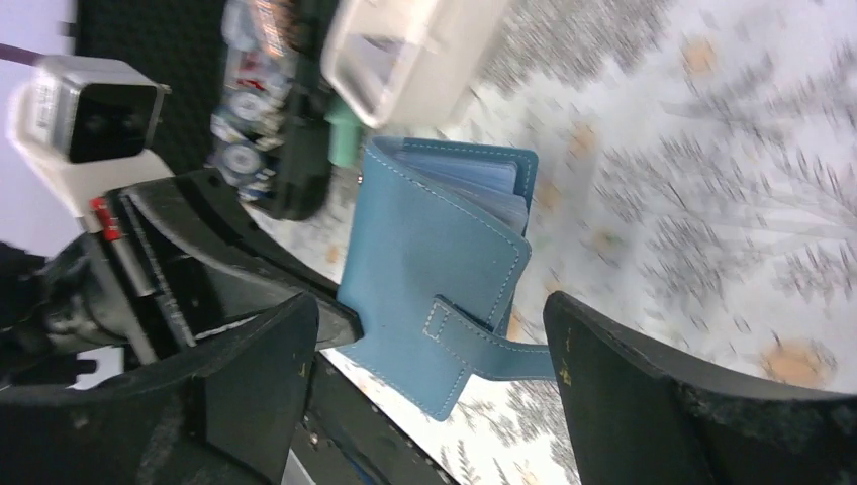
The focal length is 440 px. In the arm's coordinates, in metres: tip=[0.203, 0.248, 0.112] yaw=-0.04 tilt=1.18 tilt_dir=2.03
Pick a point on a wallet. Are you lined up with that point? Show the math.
Wallet: at (439, 247)
Where the gripper would land if it went straight down: (483, 298)
Gap right in the picture ≈ -0.012 m
Gap up in the picture ≈ 0.020 m
Picture right, in the arm's axes = (cos(yaw), sin(yaw)) = (cos(-0.04), sin(-0.04)) = (0.999, -0.040)
Picture up, in the arm's axes = (-sin(yaw), cos(yaw)) = (0.040, 0.999)
Move = gap right × picture right + gap up × picture up = -0.012 × (0.999, -0.040) + 0.020 × (0.040, 0.999) = (-0.011, 0.020) m
New position = tip + move = (0.203, 0.248) + (-0.011, 0.020) = (0.192, 0.268) m
Length of the move = √((-0.011)² + 0.020²) = 0.023 m
Lined up (within 0.02 m)? 0.023 ≥ 0.02, so no
